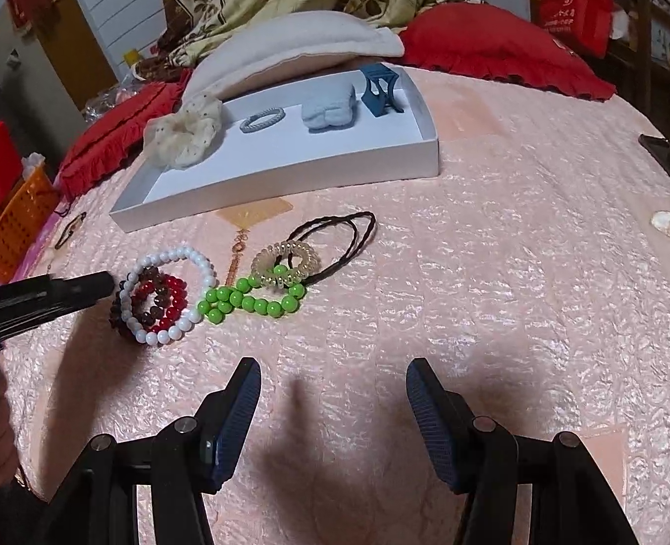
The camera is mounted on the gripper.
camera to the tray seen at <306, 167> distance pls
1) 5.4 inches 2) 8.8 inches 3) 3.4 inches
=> 2)
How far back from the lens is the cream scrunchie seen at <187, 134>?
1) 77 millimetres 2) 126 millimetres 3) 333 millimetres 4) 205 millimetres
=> 3)
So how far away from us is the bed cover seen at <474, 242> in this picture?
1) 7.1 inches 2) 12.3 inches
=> 1)
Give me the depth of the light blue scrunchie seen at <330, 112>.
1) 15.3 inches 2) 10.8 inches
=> 2)
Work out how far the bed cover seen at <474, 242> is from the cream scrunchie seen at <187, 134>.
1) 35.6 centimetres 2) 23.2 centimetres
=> 1)
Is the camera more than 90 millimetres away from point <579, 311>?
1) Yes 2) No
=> 1)
